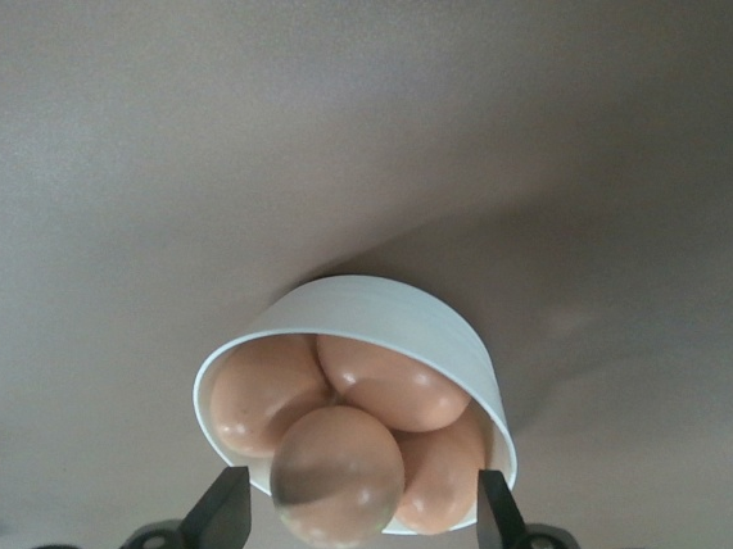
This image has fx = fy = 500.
Measured across, the topmost egg comes to 4.1 cm.
Measured from the camera, the topmost egg is 14.5 cm away.
